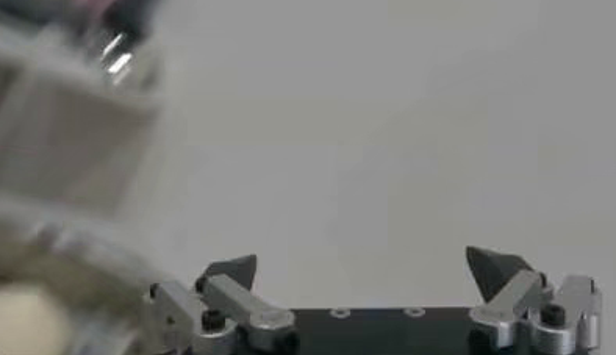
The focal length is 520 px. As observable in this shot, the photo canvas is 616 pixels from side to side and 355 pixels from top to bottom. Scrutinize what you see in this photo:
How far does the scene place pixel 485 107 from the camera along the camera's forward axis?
54.6 centimetres

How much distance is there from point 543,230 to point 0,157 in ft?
4.441

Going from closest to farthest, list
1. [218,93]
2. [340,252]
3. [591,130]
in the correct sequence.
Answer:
1. [591,130]
2. [340,252]
3. [218,93]

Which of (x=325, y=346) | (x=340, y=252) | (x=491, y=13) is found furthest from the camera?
(x=340, y=252)

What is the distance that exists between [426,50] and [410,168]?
14.7cm

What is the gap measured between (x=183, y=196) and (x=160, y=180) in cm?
8.2

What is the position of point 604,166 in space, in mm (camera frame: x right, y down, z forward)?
(273, -10, 456)

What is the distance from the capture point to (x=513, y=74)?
53.4 cm

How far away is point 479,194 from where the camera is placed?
53.1 cm

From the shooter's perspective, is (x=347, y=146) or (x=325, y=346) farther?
(x=347, y=146)

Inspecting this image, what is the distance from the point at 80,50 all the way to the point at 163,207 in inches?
13.75

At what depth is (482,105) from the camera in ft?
1.801

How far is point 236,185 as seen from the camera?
30.86 inches

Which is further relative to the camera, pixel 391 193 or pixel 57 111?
pixel 57 111

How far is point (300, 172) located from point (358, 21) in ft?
0.734

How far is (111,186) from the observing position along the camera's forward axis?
1.020m

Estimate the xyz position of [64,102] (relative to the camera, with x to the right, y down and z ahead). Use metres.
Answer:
(-0.570, -0.179, 1.240)

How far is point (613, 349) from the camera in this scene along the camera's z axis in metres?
0.424

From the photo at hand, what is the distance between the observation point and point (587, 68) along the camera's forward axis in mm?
484

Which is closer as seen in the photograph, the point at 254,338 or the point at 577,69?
the point at 254,338

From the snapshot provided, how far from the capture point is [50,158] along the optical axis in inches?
47.86

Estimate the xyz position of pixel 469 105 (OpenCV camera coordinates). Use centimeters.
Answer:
(18.1, -8.0, 55.9)

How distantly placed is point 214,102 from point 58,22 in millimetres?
374
